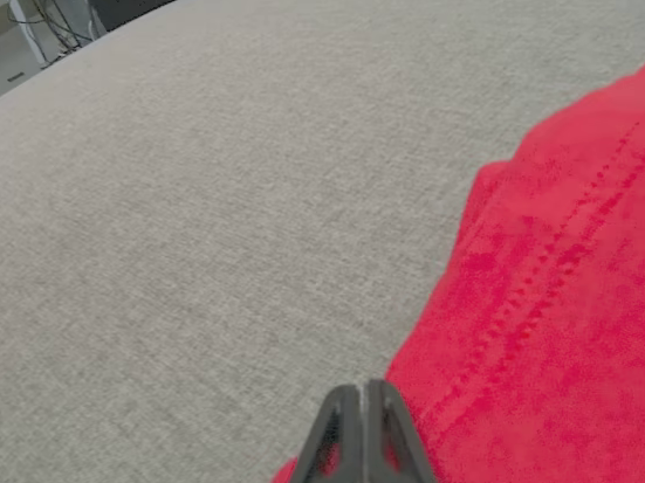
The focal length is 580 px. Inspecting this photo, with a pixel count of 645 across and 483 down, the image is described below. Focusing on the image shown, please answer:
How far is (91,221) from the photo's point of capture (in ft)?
0.753

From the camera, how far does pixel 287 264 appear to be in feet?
0.571

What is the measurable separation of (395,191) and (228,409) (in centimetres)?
9.0

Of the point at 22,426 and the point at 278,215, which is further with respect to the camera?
the point at 278,215

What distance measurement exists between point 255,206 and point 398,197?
0.051 metres

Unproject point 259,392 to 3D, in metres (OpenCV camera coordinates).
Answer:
(-0.016, 0.037, 0.139)

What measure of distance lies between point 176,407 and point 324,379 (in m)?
0.039

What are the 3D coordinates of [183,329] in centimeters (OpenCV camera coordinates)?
(-4.0, 2.5, 16.4)

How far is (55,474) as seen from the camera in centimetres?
14.0

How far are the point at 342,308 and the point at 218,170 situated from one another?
10.5 cm

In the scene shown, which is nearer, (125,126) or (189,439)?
(189,439)

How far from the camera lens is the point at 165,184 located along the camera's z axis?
0.238 metres

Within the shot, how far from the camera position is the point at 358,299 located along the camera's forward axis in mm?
153

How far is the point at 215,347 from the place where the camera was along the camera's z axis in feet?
0.508

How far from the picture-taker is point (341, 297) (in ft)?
0.511

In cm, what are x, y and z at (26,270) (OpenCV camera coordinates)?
(-10.8, 1.1, 21.5)

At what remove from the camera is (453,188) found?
0.596ft

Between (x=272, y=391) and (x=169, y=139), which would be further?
(x=169, y=139)

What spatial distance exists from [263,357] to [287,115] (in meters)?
0.142

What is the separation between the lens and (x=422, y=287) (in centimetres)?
15.0

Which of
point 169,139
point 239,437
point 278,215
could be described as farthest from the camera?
point 169,139

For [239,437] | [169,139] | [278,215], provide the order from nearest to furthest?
[239,437]
[278,215]
[169,139]

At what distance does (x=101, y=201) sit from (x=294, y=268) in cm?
10.9
